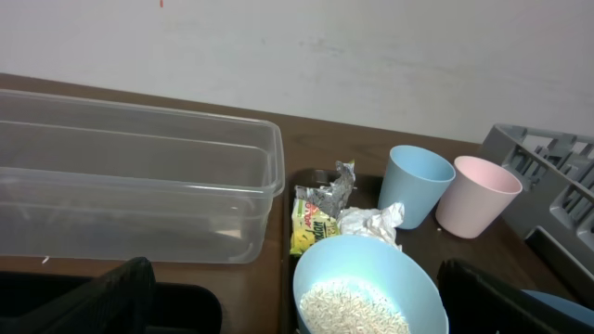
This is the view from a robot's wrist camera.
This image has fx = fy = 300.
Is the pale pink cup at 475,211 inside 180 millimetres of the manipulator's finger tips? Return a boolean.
False
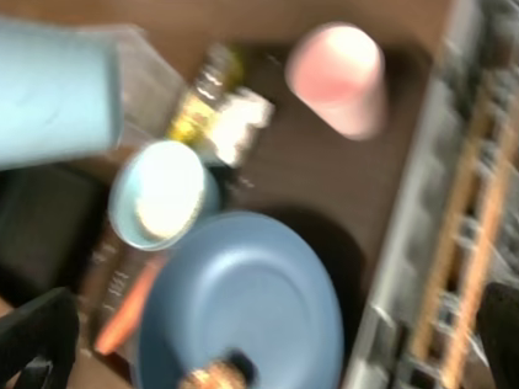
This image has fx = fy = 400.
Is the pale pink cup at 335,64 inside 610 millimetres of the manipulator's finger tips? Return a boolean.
True
